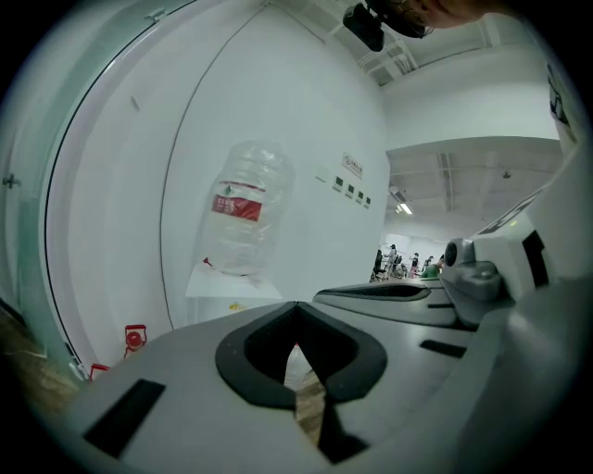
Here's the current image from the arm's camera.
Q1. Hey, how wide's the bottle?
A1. 9.2 in

